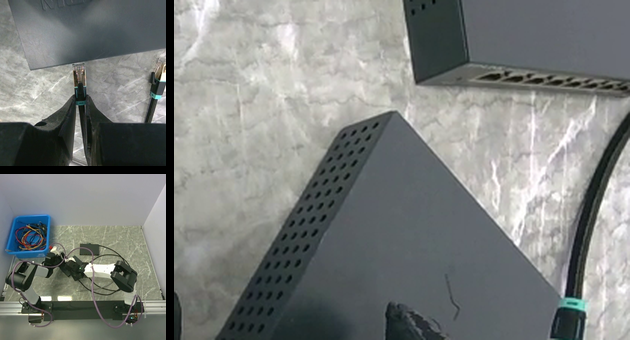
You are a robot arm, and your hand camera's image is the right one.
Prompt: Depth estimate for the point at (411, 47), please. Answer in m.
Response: ~0.224 m

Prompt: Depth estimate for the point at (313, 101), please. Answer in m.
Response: ~0.189 m

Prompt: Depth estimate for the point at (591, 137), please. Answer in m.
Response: ~0.306 m

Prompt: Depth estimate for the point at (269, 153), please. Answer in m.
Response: ~0.174 m

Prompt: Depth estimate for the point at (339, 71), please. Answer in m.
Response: ~0.199 m

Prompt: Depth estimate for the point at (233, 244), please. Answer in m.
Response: ~0.160 m

